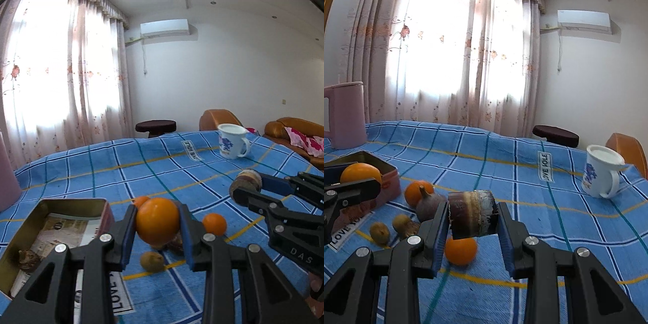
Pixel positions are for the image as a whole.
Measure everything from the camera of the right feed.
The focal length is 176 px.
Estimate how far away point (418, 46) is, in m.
1.044
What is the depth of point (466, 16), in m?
1.147
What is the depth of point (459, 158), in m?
0.447
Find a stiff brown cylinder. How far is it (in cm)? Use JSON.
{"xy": [473, 213], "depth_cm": 10.4}
